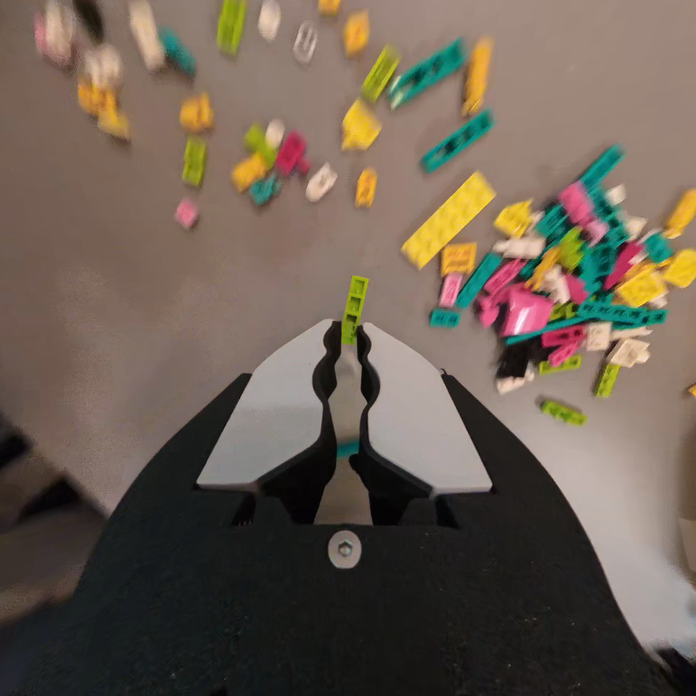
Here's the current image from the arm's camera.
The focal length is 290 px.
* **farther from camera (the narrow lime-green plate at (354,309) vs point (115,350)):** Point (115,350)
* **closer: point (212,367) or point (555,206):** Point (555,206)
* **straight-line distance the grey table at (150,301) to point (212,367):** 53 mm
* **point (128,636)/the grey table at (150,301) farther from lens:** The grey table at (150,301)
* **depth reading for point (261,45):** 126 mm
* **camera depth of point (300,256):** 161 mm
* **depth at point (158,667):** 38 mm
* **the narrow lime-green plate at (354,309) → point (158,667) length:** 123 mm
